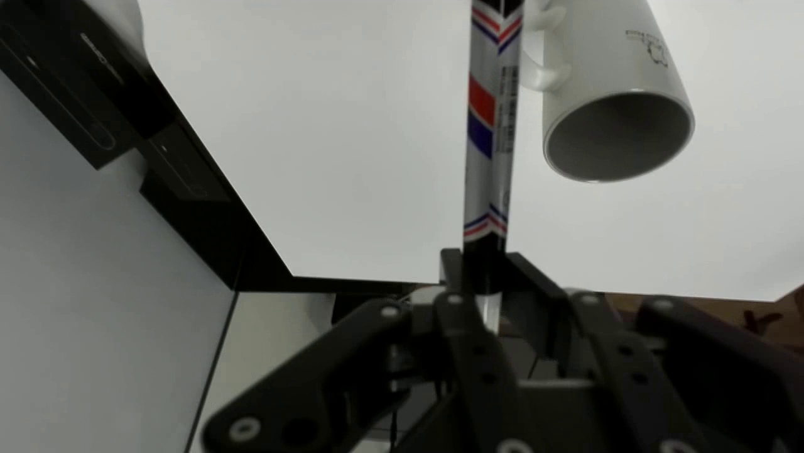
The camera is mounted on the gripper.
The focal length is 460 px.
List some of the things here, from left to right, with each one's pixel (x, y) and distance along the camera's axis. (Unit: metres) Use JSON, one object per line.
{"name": "black electronic device", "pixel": [104, 98], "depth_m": 0.579}
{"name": "white mug", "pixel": [616, 106], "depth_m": 0.305}

